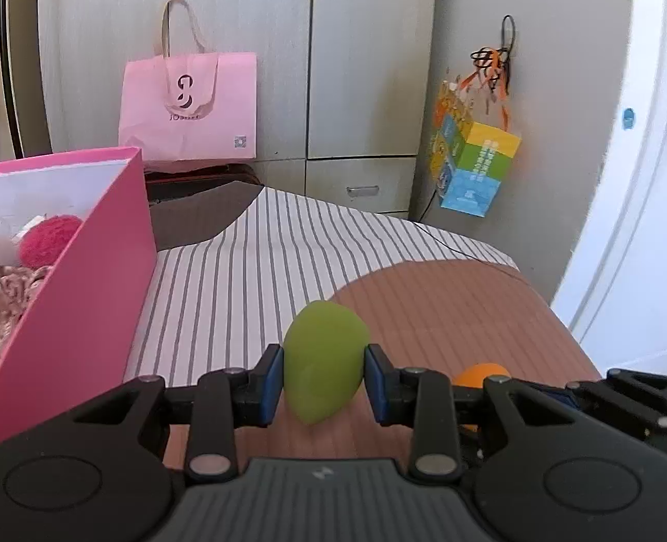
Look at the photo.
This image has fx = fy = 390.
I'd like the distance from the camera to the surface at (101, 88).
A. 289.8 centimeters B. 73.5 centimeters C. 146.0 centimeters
B.
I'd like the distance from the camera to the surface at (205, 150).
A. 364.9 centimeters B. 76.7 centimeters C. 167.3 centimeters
B.
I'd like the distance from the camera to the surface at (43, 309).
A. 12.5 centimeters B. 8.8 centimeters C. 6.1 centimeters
A.
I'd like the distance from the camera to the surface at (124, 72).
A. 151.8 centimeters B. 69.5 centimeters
B.
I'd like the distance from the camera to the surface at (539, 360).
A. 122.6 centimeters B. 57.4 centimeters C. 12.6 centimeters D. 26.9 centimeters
D.
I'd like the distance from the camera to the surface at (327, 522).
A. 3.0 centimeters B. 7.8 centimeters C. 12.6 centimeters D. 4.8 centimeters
D.
